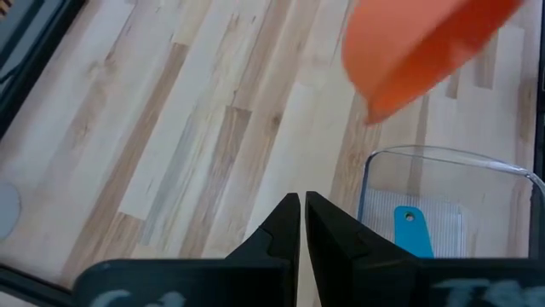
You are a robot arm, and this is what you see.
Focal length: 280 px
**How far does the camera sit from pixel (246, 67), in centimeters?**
41.6 centimeters

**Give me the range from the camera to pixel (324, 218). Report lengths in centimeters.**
8.0 centimeters

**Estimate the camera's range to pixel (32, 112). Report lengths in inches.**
16.7 inches

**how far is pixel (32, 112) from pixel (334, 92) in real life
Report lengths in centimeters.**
46.3 centimeters

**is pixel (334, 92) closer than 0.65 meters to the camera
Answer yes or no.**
yes

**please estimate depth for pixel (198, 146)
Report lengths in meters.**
0.385 meters

